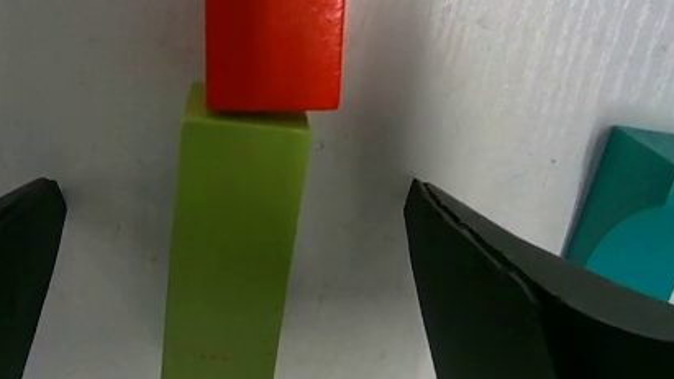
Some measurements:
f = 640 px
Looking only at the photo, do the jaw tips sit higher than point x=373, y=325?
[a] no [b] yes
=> [b]
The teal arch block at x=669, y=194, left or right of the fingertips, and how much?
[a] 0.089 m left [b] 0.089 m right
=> [b]
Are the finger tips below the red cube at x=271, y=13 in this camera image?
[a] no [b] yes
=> [b]
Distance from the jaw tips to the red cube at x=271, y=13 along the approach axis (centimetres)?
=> 0.6 cm
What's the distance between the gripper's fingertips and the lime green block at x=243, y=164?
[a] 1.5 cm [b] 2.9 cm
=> [b]
